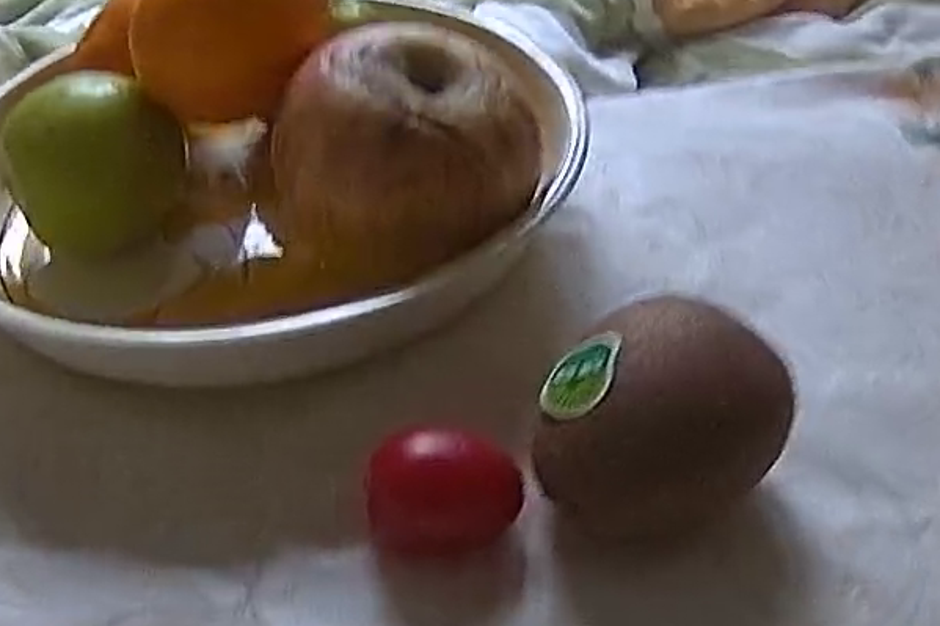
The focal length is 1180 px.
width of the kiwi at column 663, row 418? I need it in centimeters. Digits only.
5.6
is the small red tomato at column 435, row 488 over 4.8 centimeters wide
no
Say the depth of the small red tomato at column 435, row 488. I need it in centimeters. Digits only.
24.4
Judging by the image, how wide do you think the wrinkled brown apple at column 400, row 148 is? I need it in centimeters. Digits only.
6.8
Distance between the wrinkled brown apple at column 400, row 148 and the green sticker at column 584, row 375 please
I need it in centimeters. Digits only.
7.2
